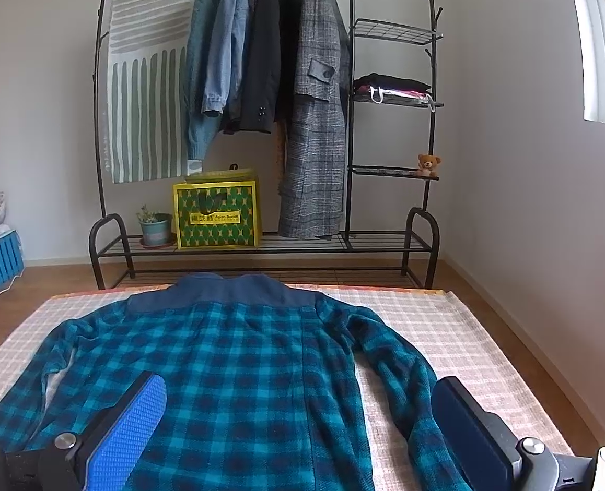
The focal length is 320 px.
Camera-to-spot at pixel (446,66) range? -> 1.46 m
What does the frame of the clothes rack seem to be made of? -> Black metal
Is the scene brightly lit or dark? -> Brightly lit
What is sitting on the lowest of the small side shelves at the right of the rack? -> A small teddy bear
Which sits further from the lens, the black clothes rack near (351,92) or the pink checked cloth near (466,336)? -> The black clothes rack
